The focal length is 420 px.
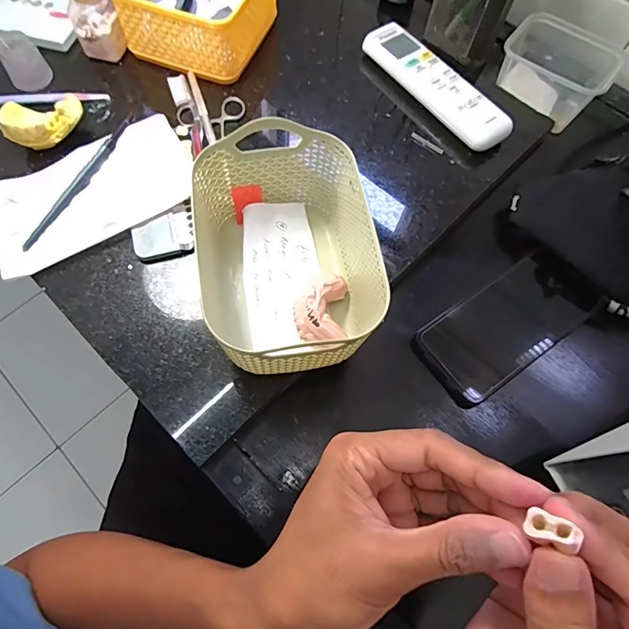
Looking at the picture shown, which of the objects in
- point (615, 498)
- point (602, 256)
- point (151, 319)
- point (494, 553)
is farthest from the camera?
point (602, 256)

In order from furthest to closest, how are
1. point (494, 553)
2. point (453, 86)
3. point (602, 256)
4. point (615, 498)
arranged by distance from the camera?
point (453, 86) > point (602, 256) > point (615, 498) > point (494, 553)

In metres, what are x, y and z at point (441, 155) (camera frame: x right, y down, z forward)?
(0.122, -0.154, 0.425)

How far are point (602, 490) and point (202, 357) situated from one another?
0.285 metres

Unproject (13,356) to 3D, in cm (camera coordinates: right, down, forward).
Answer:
(-90.8, 12.9, 121.1)

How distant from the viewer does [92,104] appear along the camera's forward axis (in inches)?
16.62

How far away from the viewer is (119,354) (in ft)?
1.053

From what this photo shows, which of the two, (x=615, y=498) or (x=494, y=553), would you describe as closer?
(x=494, y=553)

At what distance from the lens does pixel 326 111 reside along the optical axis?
1.440ft

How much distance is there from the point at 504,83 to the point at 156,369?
1.517 ft

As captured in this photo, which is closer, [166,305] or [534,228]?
[166,305]

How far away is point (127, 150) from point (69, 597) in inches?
14.66

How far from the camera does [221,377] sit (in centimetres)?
32.2

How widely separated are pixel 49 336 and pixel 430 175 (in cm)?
127.7

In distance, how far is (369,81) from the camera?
45.8 centimetres

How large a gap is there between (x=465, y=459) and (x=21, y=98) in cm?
51.7

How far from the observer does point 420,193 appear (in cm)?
40.6

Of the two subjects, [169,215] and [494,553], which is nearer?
[494,553]

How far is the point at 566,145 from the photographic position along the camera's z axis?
0.576m

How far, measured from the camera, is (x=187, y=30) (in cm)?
40.1

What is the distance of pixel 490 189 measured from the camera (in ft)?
1.390

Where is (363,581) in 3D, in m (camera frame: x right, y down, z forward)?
(0.019, 0.106, 0.164)

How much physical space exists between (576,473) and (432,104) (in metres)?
0.342
